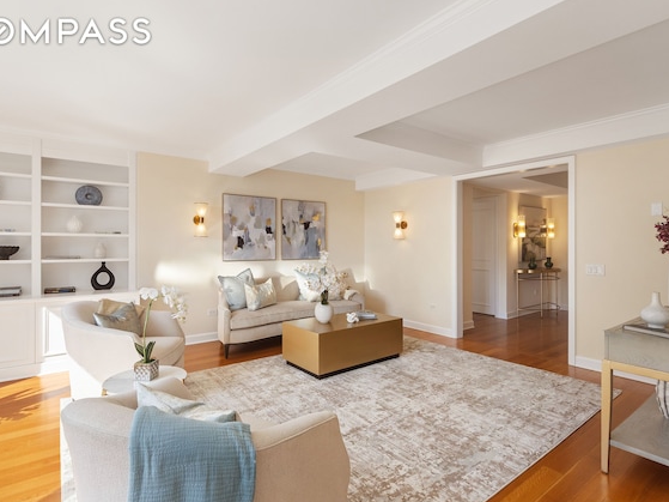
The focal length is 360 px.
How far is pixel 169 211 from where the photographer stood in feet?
15.4

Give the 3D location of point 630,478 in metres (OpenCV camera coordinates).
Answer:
(1.70, 1.31, 2.18)

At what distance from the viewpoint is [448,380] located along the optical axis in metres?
3.61

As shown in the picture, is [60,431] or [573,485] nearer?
[573,485]

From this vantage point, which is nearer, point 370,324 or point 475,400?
point 475,400

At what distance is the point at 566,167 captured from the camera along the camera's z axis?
4.98 metres

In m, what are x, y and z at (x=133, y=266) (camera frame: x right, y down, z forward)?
(-2.51, 0.19, 4.41)

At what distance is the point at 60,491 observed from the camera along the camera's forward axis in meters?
1.92

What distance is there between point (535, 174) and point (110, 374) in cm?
602

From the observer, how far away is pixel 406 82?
2353mm

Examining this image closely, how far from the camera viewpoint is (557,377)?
370 cm

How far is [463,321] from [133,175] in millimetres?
5186

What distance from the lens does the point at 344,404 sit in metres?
3.03

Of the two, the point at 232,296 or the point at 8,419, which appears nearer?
the point at 8,419

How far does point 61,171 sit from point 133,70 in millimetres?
2513

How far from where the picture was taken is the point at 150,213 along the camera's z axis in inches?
179

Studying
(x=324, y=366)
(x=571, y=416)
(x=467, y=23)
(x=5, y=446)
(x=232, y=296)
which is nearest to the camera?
(x=467, y=23)

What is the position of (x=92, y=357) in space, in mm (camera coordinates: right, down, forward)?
(-1824, 801, 2653)

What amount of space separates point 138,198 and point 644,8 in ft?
15.6

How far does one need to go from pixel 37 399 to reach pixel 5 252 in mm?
1717

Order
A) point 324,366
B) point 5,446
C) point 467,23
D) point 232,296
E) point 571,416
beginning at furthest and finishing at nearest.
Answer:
point 232,296
point 324,366
point 571,416
point 5,446
point 467,23

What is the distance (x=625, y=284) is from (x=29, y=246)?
6.51m

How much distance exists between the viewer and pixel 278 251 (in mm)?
5714
